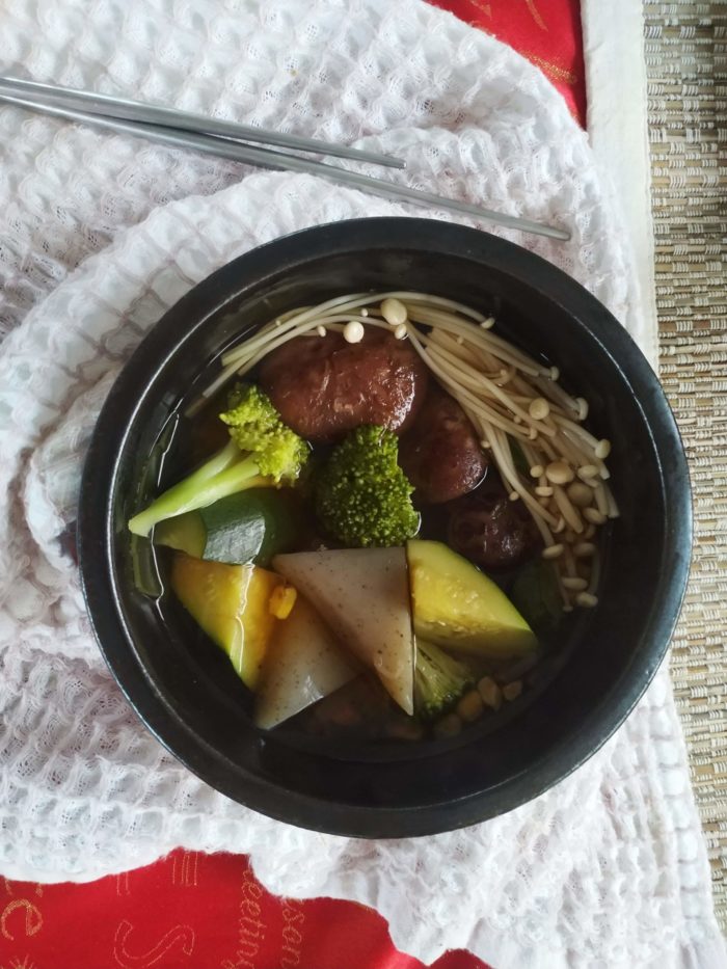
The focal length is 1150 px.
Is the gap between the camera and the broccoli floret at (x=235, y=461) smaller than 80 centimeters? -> Yes
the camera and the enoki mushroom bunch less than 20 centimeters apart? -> No
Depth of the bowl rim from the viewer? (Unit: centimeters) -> Approximately 30.1 centimeters
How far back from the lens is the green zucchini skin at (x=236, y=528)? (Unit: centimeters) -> Approximately 32.5 centimeters
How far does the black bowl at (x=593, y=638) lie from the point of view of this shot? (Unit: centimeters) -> Approximately 32.4 centimeters
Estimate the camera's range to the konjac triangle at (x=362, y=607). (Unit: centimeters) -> Approximately 32.3 centimeters
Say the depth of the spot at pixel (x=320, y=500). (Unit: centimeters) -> Approximately 33.3 centimeters
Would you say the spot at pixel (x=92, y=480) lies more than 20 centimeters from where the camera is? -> Yes
